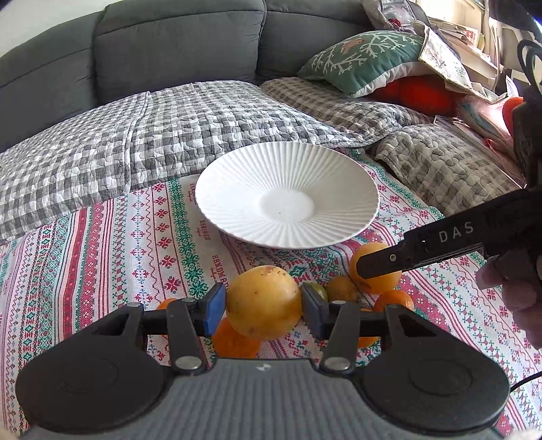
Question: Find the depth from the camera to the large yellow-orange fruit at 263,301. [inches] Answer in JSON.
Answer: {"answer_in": 5.3}

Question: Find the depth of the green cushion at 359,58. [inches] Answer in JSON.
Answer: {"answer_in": 17.2}

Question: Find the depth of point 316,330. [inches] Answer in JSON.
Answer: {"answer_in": 4.2}

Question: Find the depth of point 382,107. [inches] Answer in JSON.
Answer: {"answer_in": 16.6}

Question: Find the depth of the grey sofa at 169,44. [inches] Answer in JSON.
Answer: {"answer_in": 23.4}

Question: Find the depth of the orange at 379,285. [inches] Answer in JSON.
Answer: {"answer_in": 7.6}

